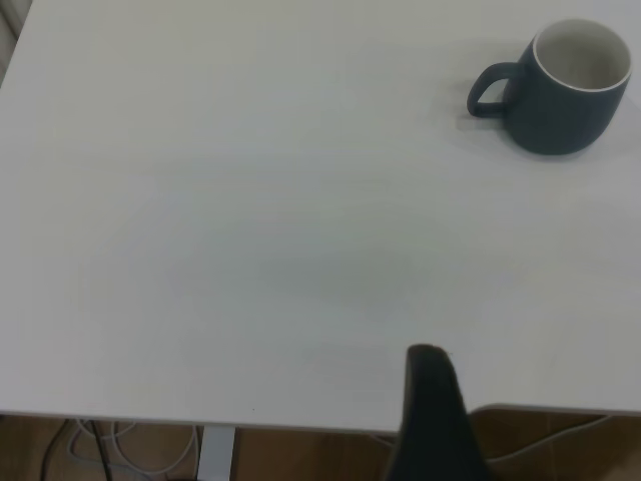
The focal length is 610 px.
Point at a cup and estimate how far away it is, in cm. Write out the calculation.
Pixel: (548, 85)
Opposite edges: (520, 58), (611, 116)
Span in the image = √((611 − 520)² + (116 − 58)²) = 108 px
Physical span ≈ 9.0 cm
Depth = focal length × physical span / span in the image = 610 × 9.0 / 108 = 50.8 cm
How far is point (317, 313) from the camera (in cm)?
49.2
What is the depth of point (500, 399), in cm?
46.5
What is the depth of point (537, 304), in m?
0.497
